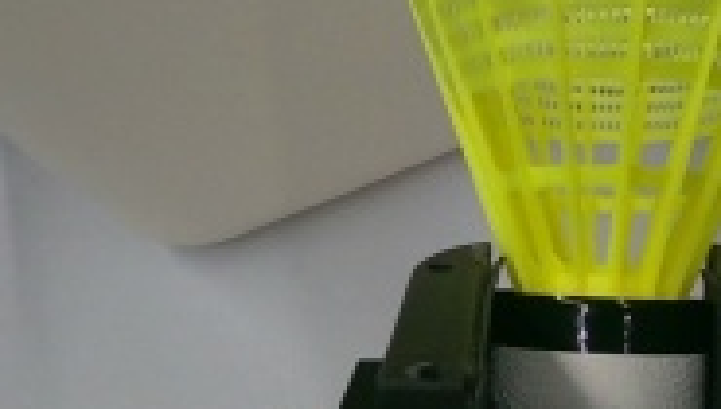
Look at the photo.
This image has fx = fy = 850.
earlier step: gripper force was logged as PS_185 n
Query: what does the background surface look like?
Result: plain, pale grey-white
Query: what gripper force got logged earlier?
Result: the gripper force logged earlier was PS_185 n.
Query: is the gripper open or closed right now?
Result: closed around an object
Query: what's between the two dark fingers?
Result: the base of a yellow shuttlecock
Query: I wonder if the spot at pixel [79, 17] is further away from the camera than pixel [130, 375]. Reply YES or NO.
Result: NO
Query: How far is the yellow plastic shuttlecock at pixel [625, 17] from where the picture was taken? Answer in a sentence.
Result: From the lens, the yellow plastic shuttlecock at pixel [625, 17] is about 82mm away.
